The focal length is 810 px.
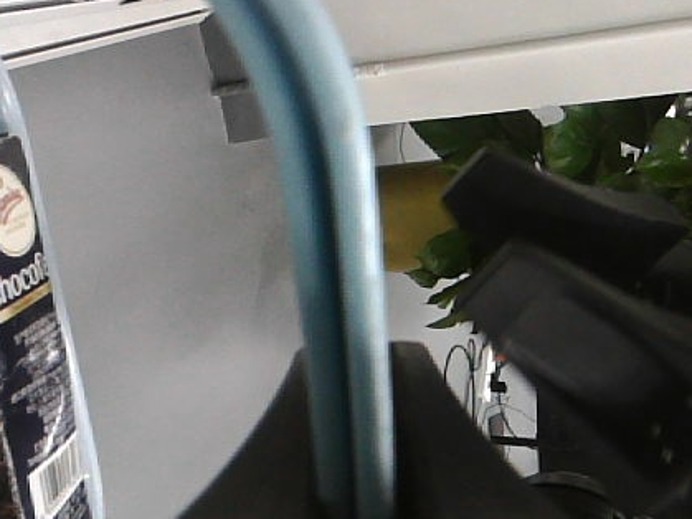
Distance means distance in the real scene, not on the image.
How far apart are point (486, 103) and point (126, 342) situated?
2.362ft

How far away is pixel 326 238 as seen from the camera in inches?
3.36

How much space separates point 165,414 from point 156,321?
167mm

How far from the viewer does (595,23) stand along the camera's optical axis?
3.970ft

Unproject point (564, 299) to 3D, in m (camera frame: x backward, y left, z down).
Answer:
(-0.219, -0.058, 0.011)

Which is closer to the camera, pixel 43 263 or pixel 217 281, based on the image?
pixel 43 263

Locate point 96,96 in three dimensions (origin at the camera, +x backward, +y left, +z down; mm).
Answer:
(-1307, 400, -261)

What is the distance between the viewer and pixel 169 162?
146.5cm

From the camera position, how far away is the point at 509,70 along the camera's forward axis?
1.292 metres

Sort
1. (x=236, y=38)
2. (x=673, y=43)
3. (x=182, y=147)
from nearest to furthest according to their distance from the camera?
(x=236, y=38) → (x=673, y=43) → (x=182, y=147)

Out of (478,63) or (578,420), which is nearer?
(578,420)

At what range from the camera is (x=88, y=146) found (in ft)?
4.249

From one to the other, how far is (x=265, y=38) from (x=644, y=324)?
157 millimetres

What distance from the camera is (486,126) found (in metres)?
1.689

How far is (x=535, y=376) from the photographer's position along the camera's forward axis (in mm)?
226

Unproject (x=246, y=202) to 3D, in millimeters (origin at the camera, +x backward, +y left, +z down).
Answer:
(-1682, 204, -117)

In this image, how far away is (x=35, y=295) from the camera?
239 mm

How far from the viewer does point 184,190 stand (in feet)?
4.937

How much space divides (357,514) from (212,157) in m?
1.524

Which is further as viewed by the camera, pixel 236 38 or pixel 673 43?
pixel 673 43

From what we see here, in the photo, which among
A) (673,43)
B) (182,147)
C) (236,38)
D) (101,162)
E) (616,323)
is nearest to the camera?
(236,38)

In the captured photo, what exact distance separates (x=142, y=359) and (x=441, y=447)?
1.389m

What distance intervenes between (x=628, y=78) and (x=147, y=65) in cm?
80.1
